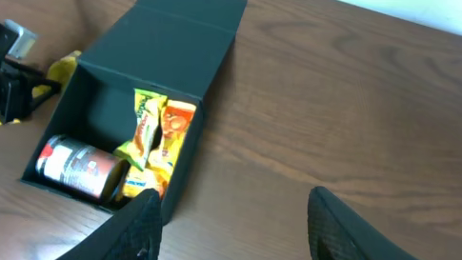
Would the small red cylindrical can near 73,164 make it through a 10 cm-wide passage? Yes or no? Yes
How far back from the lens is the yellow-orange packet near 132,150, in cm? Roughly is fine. 46 cm
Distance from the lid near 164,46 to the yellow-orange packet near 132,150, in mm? 176 mm
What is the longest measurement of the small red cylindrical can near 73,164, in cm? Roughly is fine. 11 cm
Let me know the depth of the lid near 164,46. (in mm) 511 mm
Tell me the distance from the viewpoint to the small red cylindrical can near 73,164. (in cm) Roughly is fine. 42 cm
